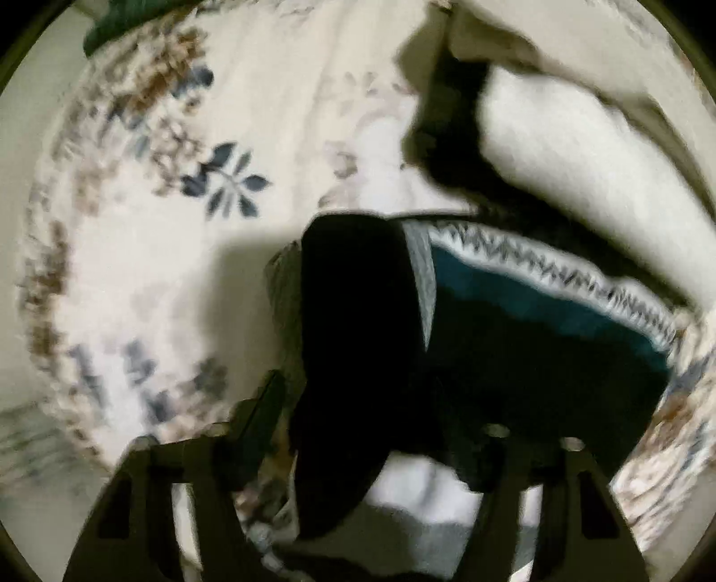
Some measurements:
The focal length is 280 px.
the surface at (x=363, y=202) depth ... 7 in
